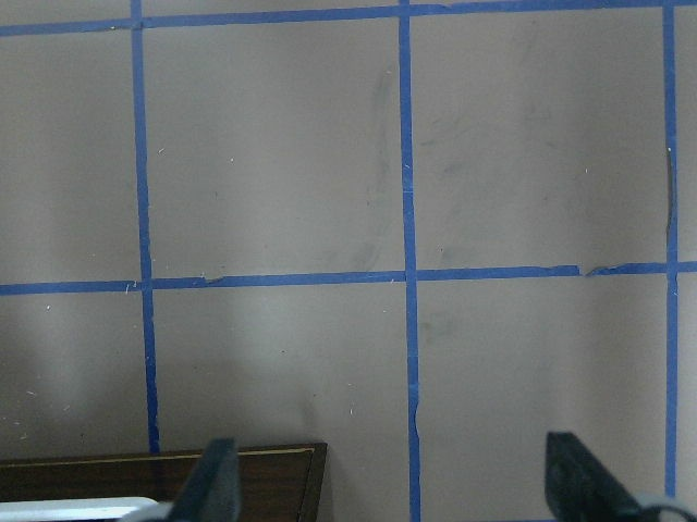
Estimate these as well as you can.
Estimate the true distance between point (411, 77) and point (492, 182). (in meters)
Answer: 0.120 meters
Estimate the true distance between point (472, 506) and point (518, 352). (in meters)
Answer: 0.152 meters
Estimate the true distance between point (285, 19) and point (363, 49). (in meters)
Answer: 0.075 meters
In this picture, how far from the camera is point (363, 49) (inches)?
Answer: 17.9 inches
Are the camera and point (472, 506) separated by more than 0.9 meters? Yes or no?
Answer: No
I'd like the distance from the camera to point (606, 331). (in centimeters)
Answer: 46.4 centimeters
